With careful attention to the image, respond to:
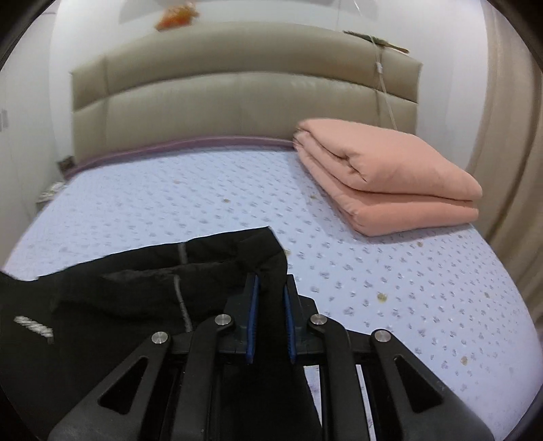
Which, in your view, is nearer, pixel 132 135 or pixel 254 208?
pixel 254 208

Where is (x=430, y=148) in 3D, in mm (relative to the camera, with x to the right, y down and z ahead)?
(623, -299, 588)

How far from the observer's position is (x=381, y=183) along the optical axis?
41.7 centimetres

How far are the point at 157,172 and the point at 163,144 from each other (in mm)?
214

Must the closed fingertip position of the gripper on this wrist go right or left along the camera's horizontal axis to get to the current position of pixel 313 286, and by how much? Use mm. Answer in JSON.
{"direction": "right", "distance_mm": 72}

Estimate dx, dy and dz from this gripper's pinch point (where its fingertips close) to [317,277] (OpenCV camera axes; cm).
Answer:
(8.2, 5.4, 22.0)

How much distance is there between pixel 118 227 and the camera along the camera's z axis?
0.422m

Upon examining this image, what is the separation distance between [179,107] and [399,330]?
1.003 meters

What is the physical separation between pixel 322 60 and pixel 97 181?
108.8 centimetres

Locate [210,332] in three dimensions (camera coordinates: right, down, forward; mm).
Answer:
(-22, 39, 67)

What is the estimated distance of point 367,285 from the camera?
0.335 m

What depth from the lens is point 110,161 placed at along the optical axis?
756 mm

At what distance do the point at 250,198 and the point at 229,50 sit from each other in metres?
0.679

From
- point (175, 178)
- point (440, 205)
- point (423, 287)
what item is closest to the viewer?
point (423, 287)

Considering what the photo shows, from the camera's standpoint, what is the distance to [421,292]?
31.4 cm

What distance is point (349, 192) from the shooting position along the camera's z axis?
0.459 m

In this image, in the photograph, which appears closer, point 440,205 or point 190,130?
point 440,205

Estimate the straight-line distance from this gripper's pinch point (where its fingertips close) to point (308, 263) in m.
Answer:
0.259

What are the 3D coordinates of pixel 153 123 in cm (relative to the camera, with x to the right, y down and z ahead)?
(-50.7, -44.7, 72.8)

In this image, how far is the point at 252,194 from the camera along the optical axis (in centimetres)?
55.9

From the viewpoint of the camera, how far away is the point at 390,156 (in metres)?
0.413

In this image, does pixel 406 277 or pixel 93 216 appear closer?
pixel 406 277

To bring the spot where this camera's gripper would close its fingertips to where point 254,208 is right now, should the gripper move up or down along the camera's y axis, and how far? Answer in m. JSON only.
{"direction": "up", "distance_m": 0.079}

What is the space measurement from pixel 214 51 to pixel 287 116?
443 mm

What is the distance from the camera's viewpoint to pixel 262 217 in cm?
47.8

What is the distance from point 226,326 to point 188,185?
58.9cm

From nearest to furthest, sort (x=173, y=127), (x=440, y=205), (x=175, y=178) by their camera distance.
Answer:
(x=440, y=205), (x=175, y=178), (x=173, y=127)
